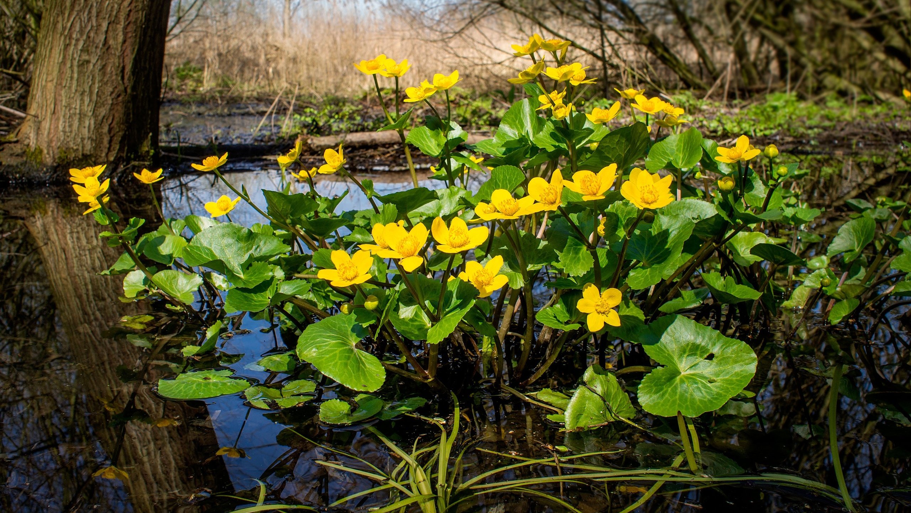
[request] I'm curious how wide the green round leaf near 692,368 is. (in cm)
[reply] 9.9 cm.
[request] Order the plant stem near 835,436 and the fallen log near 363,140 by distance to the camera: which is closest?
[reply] The plant stem.
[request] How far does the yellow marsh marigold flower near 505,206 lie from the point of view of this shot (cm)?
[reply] 55.3 cm.
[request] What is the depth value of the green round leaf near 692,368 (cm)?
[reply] 61.3 cm.
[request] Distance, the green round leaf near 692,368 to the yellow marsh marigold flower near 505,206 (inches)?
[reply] 8.9 in.
